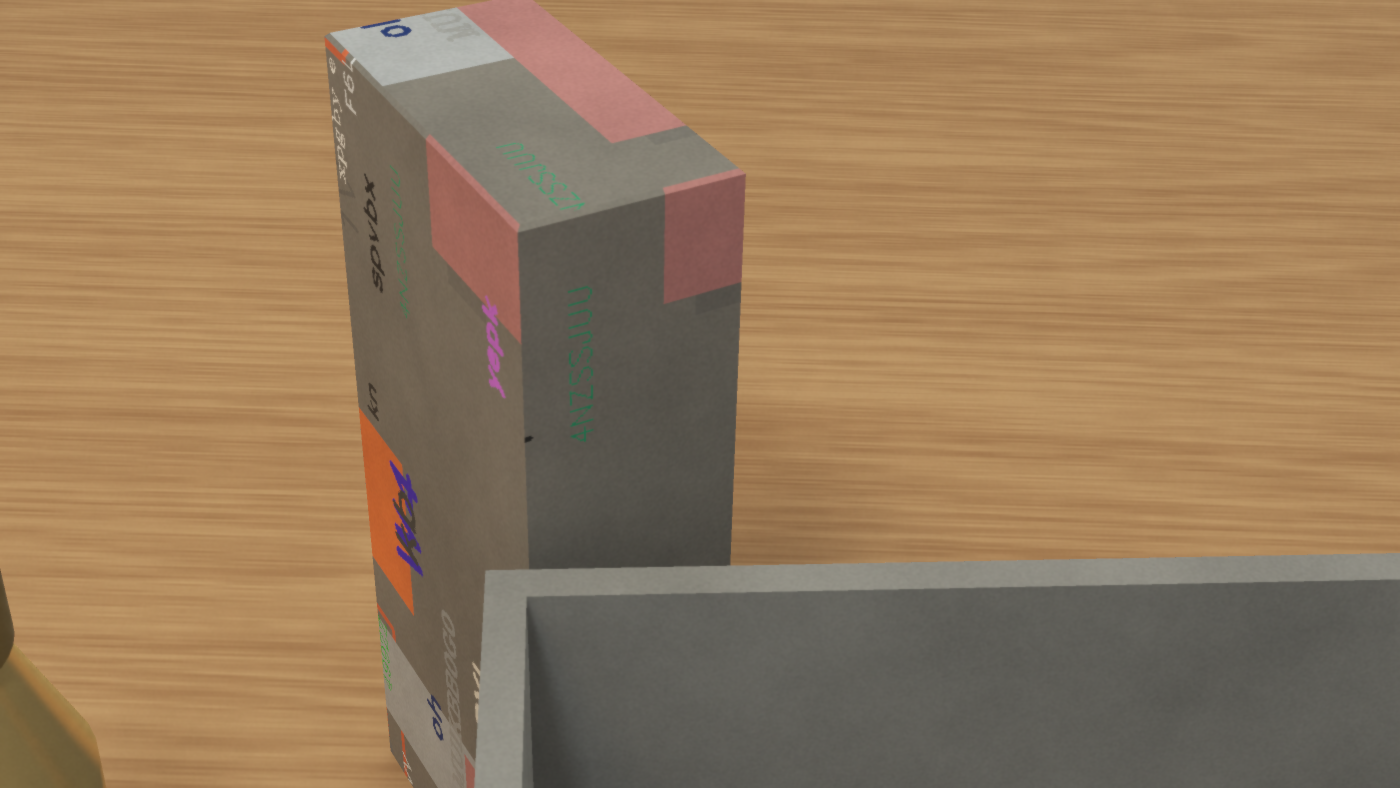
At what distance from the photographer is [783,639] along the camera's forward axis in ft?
1.084

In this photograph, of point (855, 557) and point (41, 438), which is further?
point (41, 438)

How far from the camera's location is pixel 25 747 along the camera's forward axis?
306mm

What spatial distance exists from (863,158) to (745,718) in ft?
1.301

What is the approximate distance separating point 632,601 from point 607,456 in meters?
0.026

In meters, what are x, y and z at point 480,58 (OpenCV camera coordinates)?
(-0.039, -0.059, 0.349)

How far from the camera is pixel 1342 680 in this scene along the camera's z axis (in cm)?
34.3

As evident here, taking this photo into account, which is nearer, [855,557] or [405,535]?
[405,535]

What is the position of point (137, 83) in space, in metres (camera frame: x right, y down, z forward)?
(-0.212, -0.117, 0.745)

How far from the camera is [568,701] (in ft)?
1.101

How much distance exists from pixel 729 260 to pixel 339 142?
3.40 inches

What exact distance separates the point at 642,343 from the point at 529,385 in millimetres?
21

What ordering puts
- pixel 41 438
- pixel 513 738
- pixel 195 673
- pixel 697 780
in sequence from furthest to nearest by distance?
1. pixel 41 438
2. pixel 195 673
3. pixel 697 780
4. pixel 513 738

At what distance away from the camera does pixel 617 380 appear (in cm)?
32.6

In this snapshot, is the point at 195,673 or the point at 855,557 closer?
the point at 195,673

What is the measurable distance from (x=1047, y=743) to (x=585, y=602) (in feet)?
0.289

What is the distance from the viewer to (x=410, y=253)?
34.7 centimetres

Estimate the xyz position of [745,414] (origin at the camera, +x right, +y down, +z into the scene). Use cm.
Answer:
(1.3, 0.6, 57.5)

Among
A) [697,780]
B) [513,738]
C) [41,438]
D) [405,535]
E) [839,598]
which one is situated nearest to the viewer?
[513,738]

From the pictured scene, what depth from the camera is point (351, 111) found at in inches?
13.97

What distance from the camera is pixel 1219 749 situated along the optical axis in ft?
1.151

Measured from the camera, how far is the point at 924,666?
0.336 meters

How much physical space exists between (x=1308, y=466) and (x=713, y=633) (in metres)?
0.287
